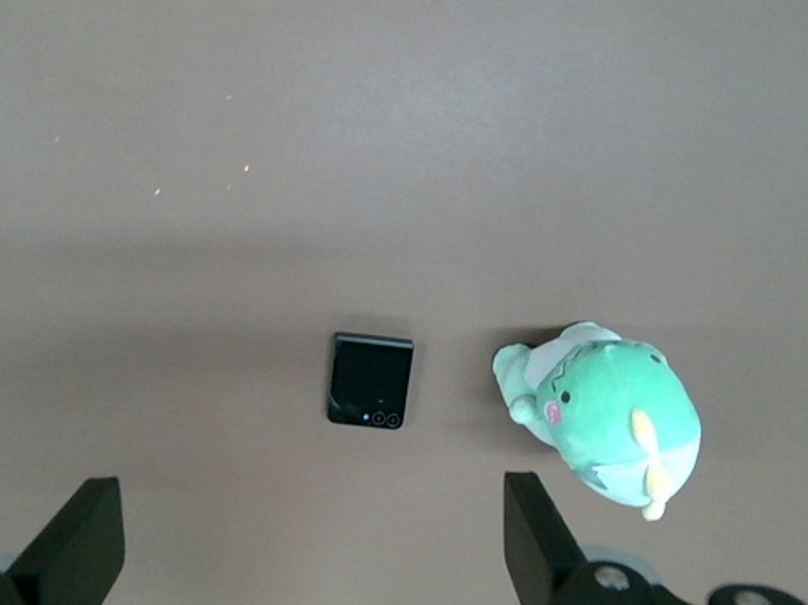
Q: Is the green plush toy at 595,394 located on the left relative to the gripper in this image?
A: Nope.
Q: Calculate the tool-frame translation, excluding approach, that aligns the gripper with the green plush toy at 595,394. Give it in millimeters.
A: 173 mm right; 67 mm down.
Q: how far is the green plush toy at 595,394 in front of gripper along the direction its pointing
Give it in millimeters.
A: 259 mm.
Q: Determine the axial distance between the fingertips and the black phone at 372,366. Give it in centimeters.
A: 41.7 cm.
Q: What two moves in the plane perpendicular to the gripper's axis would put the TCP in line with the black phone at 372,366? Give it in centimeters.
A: 3.0 cm right; 9.4 cm down.
